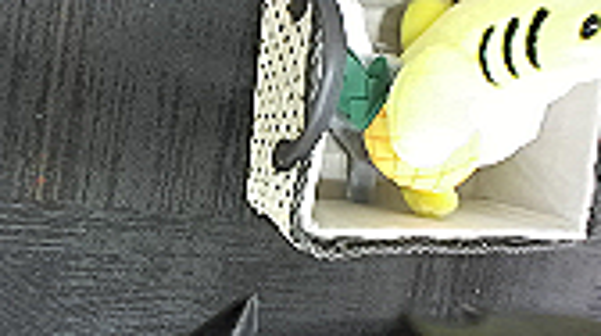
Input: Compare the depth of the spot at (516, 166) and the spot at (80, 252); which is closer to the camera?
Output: the spot at (80, 252)
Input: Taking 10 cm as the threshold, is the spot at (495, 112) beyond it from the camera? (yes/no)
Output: yes
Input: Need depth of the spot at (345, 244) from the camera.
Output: ~26.7 cm
